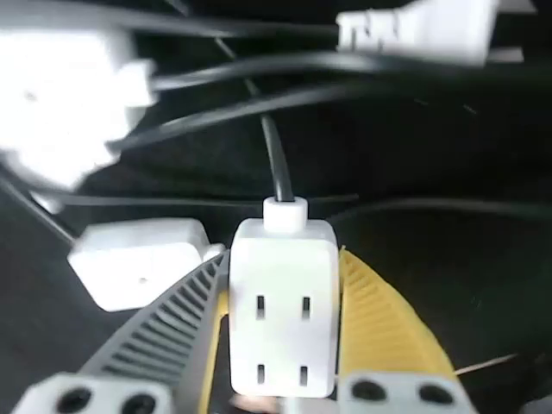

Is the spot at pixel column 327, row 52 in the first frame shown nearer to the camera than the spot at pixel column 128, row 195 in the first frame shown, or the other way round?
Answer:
the spot at pixel column 327, row 52 in the first frame shown
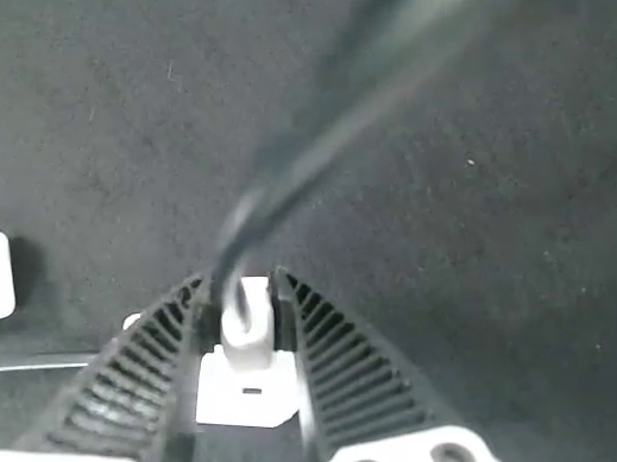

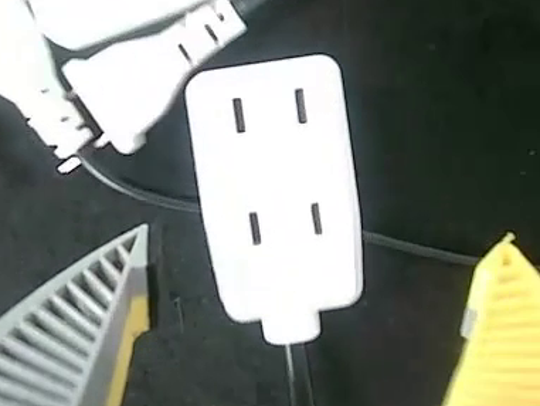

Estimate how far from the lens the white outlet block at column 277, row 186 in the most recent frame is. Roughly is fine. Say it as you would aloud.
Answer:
twelve centimetres
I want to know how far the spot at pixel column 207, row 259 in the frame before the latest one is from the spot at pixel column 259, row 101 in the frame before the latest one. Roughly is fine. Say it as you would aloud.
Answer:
five centimetres
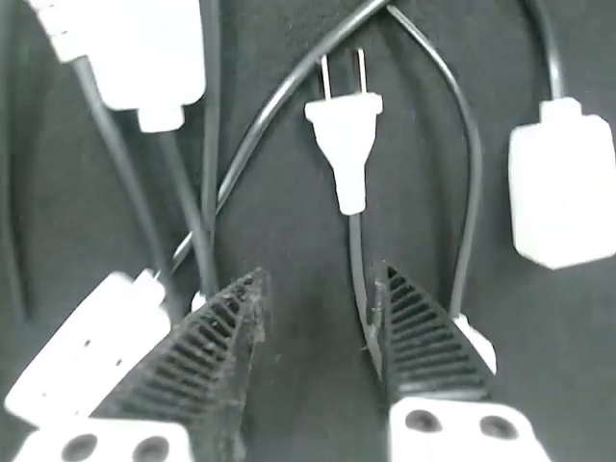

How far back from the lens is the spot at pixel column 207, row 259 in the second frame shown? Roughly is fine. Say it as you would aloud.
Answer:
seventeen centimetres
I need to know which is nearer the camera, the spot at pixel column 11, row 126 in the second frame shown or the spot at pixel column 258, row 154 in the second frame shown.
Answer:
the spot at pixel column 258, row 154 in the second frame shown
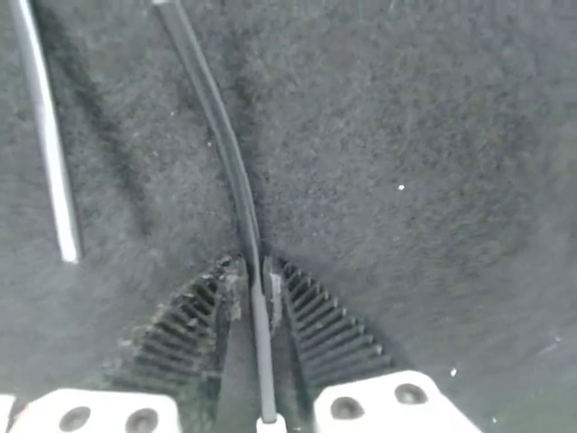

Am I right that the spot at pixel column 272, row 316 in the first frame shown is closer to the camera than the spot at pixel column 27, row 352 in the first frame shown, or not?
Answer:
yes
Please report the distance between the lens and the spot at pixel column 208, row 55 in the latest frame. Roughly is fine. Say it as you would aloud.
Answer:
nine centimetres
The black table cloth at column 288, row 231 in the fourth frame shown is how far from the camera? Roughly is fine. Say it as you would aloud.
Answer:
sixteen centimetres
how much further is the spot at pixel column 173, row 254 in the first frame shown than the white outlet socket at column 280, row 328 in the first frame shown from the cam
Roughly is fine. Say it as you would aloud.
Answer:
three centimetres
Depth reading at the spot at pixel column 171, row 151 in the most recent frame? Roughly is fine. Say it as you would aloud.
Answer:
ten centimetres
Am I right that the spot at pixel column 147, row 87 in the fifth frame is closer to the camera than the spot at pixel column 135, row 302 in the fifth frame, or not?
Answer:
yes
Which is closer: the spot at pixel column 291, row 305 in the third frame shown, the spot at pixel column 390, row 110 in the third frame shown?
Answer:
the spot at pixel column 291, row 305 in the third frame shown
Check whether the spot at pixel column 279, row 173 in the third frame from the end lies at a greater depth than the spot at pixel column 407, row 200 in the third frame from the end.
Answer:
no
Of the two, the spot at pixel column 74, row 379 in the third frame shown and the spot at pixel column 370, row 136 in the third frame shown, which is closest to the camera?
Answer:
the spot at pixel column 74, row 379 in the third frame shown
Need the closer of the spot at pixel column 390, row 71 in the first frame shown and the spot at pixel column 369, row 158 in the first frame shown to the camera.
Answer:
the spot at pixel column 390, row 71 in the first frame shown
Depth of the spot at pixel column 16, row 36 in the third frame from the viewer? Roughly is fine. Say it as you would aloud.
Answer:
thirteen centimetres
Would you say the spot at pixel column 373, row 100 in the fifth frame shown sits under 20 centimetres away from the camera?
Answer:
yes
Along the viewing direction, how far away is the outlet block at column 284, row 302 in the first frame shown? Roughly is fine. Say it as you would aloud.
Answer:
eleven centimetres
